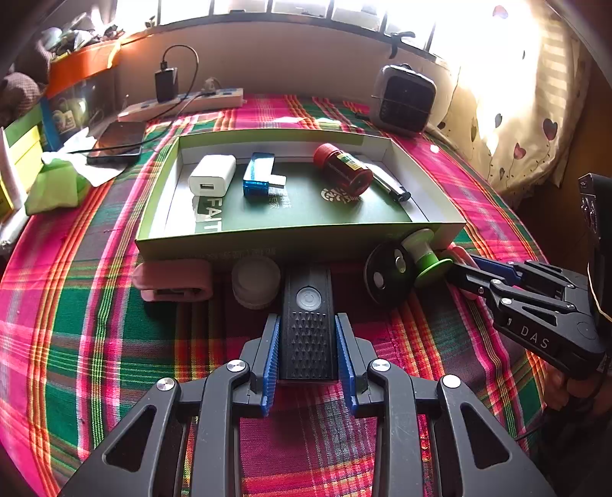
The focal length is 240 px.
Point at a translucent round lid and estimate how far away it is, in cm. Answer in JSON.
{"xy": [255, 281], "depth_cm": 12.5}
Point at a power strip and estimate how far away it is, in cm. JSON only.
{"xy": [184, 105], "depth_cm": 31.9}
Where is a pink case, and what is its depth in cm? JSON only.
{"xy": [174, 279], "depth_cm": 11.2}
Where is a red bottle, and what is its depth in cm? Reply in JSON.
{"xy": [342, 174], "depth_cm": 19.3}
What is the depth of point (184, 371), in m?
0.103
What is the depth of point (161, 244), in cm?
10.8
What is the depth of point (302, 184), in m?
0.211
